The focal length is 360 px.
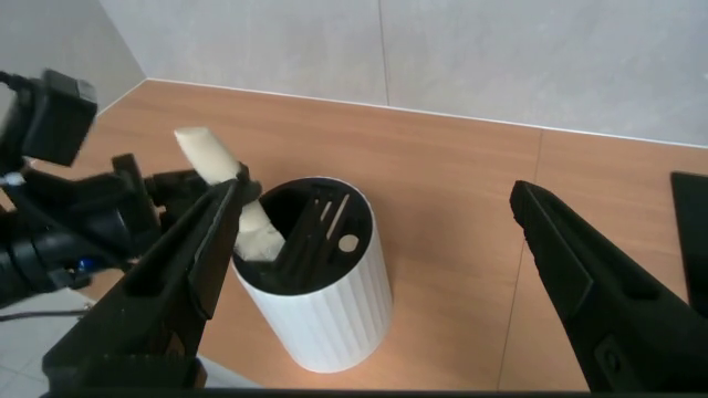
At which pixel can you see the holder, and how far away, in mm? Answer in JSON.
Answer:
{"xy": [326, 315], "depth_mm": 332}

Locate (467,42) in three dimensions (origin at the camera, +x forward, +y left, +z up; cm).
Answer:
(61.3, -19.8, 26.5)

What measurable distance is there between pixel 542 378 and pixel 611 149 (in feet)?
1.37

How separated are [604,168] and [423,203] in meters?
0.30

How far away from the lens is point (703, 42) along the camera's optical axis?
486 mm

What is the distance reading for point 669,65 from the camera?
1.707 ft

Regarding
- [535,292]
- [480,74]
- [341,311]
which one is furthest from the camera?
[480,74]

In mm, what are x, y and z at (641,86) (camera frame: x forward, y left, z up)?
(557, -453, 173)

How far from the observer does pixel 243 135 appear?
821 millimetres

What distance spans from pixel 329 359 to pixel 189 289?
36.1 centimetres

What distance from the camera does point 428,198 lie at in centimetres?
60.1

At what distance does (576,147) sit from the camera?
622mm

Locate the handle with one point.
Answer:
(208, 155)

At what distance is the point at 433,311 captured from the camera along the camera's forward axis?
1.545 feet

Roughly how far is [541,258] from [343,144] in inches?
25.55

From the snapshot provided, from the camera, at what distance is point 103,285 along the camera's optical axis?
568mm

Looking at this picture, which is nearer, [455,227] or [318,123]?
[455,227]

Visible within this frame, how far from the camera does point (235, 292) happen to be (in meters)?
0.54

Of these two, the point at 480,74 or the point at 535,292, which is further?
the point at 480,74
